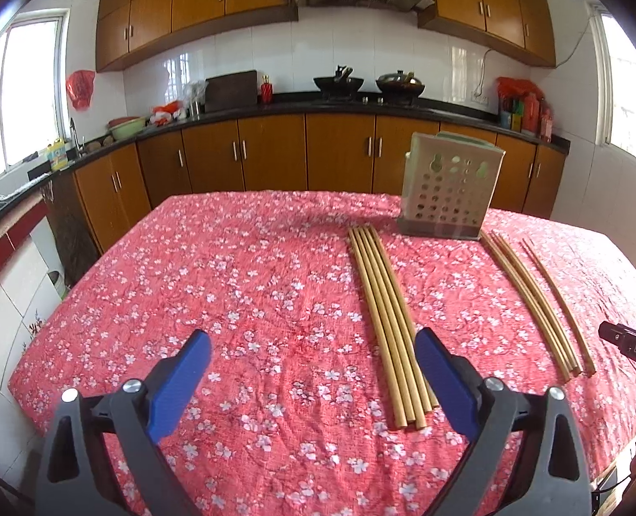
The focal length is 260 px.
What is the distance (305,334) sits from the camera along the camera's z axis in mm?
217

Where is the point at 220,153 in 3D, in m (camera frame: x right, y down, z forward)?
(-0.580, -0.629, 1.372)

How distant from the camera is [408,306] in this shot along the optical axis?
24.1cm

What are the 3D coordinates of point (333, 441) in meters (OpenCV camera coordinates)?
(0.011, 0.122, 0.139)

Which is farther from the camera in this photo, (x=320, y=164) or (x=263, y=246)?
(x=320, y=164)

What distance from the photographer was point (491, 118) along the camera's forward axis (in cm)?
155.1

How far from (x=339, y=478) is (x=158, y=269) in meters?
0.306

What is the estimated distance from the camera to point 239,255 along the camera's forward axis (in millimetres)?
315

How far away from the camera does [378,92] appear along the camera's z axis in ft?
5.074

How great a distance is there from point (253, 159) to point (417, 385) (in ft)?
4.844

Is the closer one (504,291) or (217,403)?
(217,403)

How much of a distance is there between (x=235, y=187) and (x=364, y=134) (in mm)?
836

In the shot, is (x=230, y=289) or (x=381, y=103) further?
(x=381, y=103)

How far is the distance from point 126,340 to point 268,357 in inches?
5.98

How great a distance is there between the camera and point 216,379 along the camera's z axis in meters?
0.176

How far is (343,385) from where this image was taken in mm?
175

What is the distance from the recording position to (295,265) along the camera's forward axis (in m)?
0.298

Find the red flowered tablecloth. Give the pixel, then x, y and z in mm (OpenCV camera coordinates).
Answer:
(231, 282), at (-95, 27, 272)

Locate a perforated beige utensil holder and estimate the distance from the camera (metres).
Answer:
[449,190], 0.306 metres
